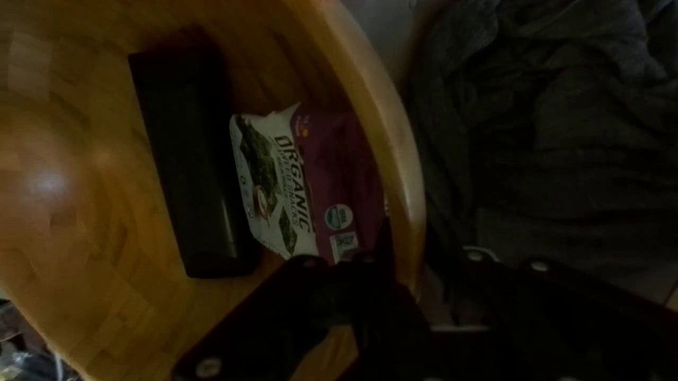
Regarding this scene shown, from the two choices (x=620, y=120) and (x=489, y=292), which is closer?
(x=489, y=292)

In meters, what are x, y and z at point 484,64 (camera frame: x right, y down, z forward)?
(0.264, -0.239, 0.721)

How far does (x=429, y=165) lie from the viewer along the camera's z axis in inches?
29.13

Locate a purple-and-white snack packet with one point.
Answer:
(307,180)

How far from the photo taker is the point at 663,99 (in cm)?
60.4

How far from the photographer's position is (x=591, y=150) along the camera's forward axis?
66.7 centimetres

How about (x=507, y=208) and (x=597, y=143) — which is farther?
(x=507, y=208)

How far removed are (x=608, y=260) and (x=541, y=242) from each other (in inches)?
4.64

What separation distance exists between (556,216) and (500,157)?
146 millimetres

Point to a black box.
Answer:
[190,159]

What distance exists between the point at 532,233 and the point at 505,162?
0.148m

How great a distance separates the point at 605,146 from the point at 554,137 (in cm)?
8.0

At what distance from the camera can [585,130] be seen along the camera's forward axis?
2.157ft

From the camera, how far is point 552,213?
0.714 m

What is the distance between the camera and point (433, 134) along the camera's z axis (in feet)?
2.339

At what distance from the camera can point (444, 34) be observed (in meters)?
0.679

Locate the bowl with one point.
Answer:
[80, 211]

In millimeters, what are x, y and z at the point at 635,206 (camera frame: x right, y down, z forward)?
(497, 23, 659)

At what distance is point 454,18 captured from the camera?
2.213ft
